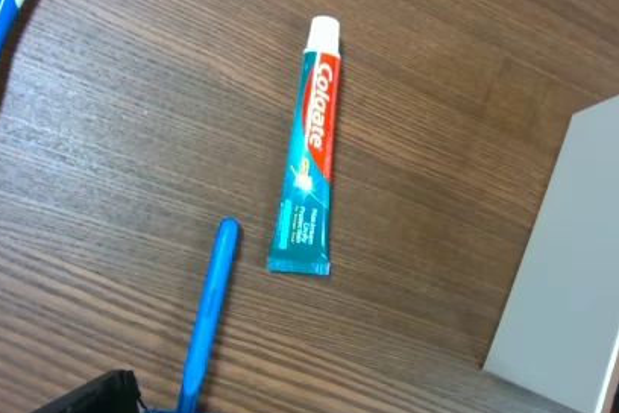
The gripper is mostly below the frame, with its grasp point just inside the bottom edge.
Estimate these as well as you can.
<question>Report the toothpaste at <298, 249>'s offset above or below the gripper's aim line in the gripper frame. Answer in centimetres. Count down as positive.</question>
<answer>6.0</answer>
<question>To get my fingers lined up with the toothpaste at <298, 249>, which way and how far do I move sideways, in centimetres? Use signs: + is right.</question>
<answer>-4.3</answer>
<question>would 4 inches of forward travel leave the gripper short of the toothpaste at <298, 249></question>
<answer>Yes.</answer>
